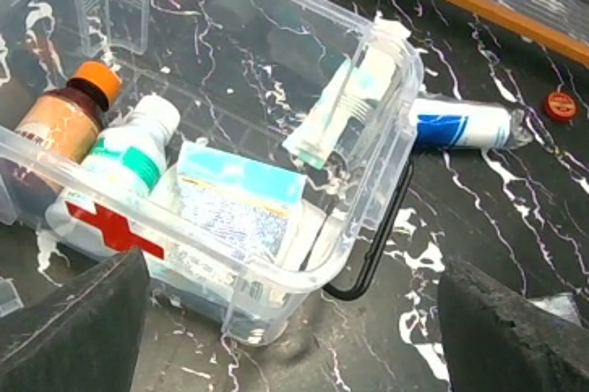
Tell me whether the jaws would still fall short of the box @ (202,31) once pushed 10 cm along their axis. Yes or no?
Yes

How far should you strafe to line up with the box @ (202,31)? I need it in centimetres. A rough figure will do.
6 left

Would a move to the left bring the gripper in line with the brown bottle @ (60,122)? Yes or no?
Yes

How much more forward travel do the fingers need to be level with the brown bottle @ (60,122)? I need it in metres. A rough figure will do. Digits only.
0.19

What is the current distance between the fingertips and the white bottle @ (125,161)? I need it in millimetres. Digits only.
243

